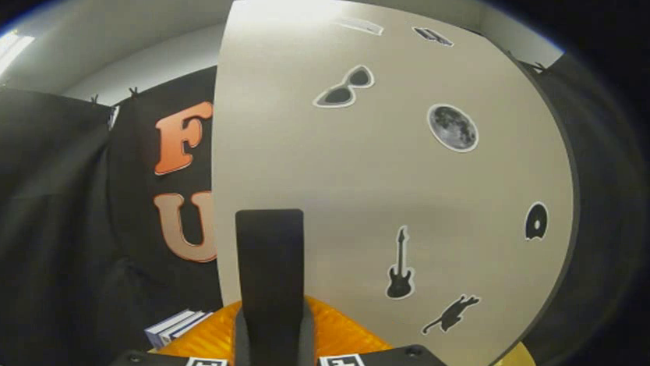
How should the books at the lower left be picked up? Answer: Grip them firmly by their spines, one at a time.
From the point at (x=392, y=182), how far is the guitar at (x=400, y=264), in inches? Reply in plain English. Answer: approx 2.8 in
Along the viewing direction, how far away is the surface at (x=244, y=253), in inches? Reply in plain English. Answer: 4.5 in, roughly.
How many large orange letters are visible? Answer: Two large orange letters are visible.
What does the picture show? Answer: A wide-angle view of a pale board with stickers such as sunglasses, a moon and a guitar, with large orange letters on a dark backdrop to its left and a black and orange gripper in front.
